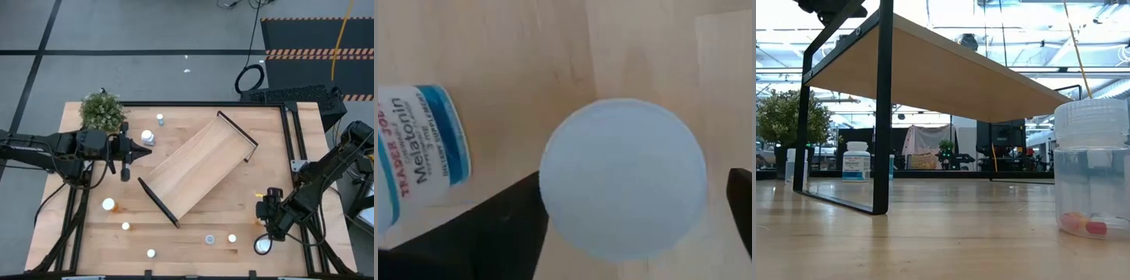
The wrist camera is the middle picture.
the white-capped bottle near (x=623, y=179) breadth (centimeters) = 4
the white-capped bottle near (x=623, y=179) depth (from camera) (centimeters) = 9
